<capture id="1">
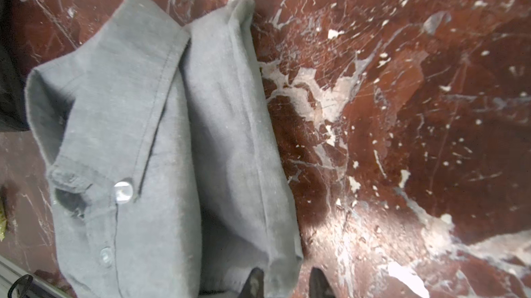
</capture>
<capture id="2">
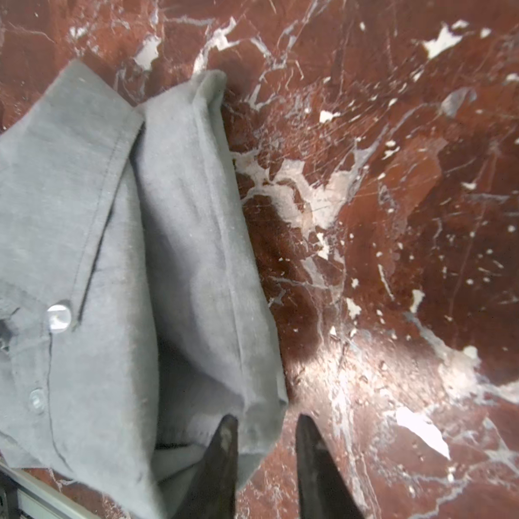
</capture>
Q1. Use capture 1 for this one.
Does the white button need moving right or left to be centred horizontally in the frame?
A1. right

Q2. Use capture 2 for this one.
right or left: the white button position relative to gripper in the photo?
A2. left

